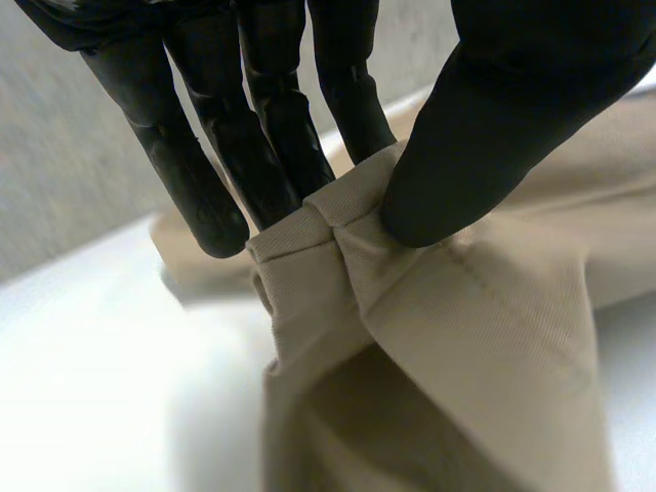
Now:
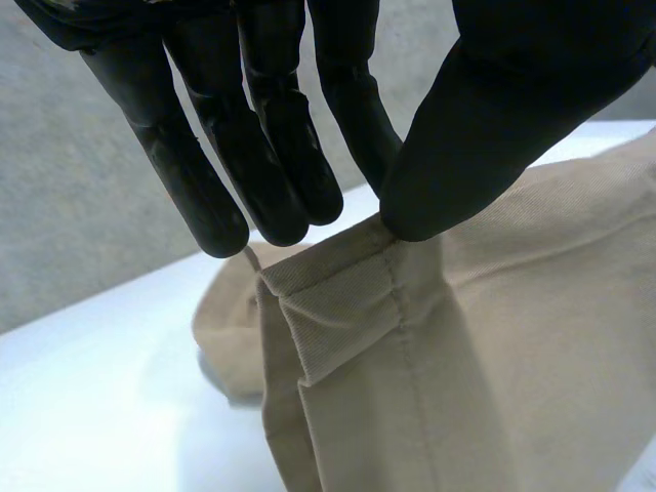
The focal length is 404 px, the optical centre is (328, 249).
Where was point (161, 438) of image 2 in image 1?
[148, 401]
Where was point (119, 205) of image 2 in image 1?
[69, 153]
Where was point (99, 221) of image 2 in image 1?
[47, 174]
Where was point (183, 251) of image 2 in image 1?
[150, 206]
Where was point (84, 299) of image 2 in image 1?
[38, 267]
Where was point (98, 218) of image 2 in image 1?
[46, 170]
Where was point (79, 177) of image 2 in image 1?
[15, 120]
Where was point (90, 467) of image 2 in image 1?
[61, 445]
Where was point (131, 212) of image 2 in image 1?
[85, 162]
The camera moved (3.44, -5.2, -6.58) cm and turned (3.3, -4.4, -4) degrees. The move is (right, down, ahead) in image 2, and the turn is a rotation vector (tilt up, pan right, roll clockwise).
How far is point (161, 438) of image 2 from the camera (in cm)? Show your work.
Match in image 1: (148, 401)
Lens distortion: small
Corrected for the turn = (148, 401) rotated by (-3.3, 4.4, 4) degrees = (170, 411)
Parallax in y = 411 - 438 = -27 px
Pixels from centre = 411 - 249 = 162 px
Depth = (focal length * move down - pixels from centre * move ahead) / parallax = (404 * (-5.2) - 162 * (-6.58)) / (-27) = (-2100.8 - (-1065.96)) / (-27) = -1034.84 / (-27) = 38.3 cm
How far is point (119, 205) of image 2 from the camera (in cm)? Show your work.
Match in image 1: (69, 153)
Lens distortion: small
Corrected for the turn = (69, 153) rotated by (-3.3, 4.4, 4) degrees = (120, 165)
Parallax in y = 165 - 205 = -40 px
Pixels from centre = 165 - 249 = -84 px
Depth = (focal length * move down - pixels from centre * move ahead) / parallax = (404 * (-5.2) - (-84) * (-6.58)) / (-40) = (-2100.8 - 552.72) / (-40) = -2653.52 / (-40) = 66.3 cm
